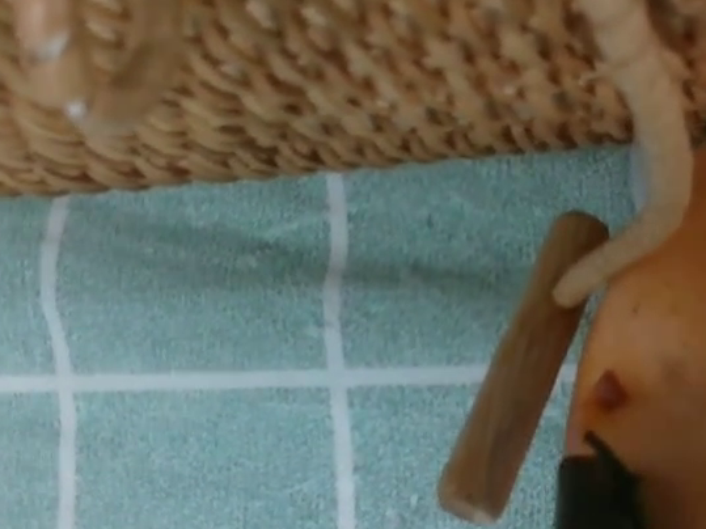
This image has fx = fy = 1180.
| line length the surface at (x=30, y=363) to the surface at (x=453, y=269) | 2.6 in |
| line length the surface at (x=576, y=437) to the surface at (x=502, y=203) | 2.1 in |
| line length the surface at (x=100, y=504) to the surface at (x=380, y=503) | 1.7 in |
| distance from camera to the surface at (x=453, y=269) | 6.4 in |
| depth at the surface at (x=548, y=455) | 6.1 in |
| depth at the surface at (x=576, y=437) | 4.4 in |
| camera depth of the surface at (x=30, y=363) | 7.2 in |
